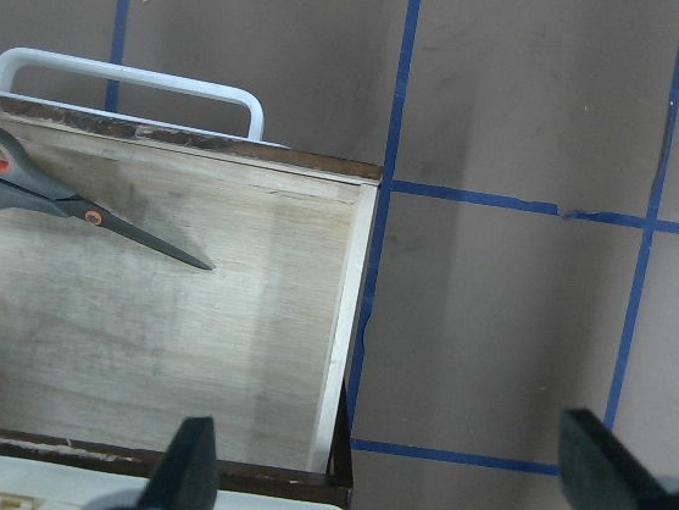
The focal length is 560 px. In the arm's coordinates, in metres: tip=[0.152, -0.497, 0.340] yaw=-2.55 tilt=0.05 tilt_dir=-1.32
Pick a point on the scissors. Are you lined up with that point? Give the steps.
Scissors: at (15, 181)
Where the gripper would land: (357, 301)
Error right in the picture ≈ -0.205 m
Error up in the picture ≈ 0.076 m
Picture right, in the arm's axes = (cos(yaw), sin(yaw)) = (cos(-2.55), sin(-2.55)) = (-0.830, -0.558)
Picture up, in the arm's axes = (-sin(yaw), cos(yaw)) = (0.558, -0.830)
Move = error right × picture right + error up × picture up = -0.205 × (-0.830, -0.558) + 0.076 × (0.558, -0.830) = (0.213, 0.051) m
New position = tip + move = (0.152, -0.497) + (0.213, 0.051) = (0.365, -0.446) m
Distance to move = √(0.213² + 0.051²) = 0.219 m
Lined up (within 0.02 m)? 0.219 ≥ 0.02, so no
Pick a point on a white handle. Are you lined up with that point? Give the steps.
White handle: at (20, 57)
Where the gripper would land: (357, 301)
Error right in the picture ≈ -0.204 m
Error up in the picture ≈ 0.152 m
Picture right, in the arm's axes = (cos(yaw), sin(yaw)) = (cos(-2.55), sin(-2.55)) = (-0.830, -0.558)
Picture up, in the arm's axes = (-sin(yaw), cos(yaw)) = (0.558, -0.830)
Move = error right × picture right + error up × picture up = -0.204 × (-0.830, -0.558) + 0.152 × (0.558, -0.830) = (0.254, -0.012) m
New position = tip + move = (0.152, -0.497) + (0.254, -0.012) = (0.406, -0.509) m
Distance to move = √(0.254² + (-0.012)²) = 0.254 m
Lined up (within 0.02 m)? 0.254 ≥ 0.02, so no
